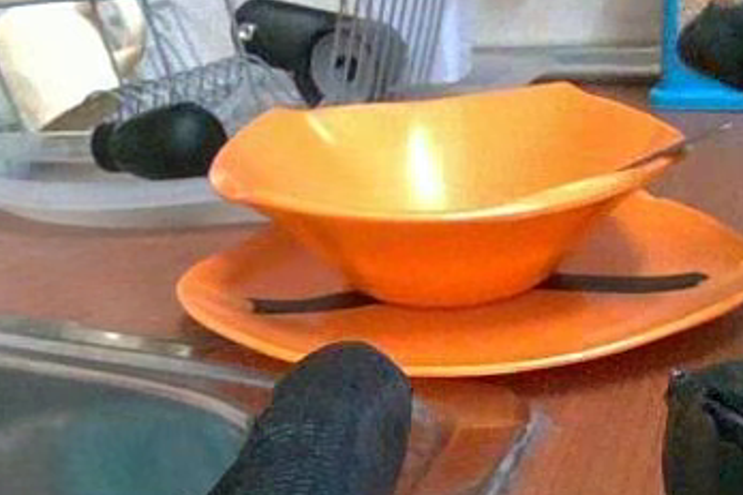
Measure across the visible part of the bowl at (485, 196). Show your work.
Actual span ~ 13.2 cm
Opposite edges: (270, 217), (648, 181)
Span in pixels = sqrt((648 - 270)**2 + (217 - 181)**2) = 380 px
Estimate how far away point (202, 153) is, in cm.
47.1
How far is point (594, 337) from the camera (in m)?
0.31
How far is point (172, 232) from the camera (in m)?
0.48
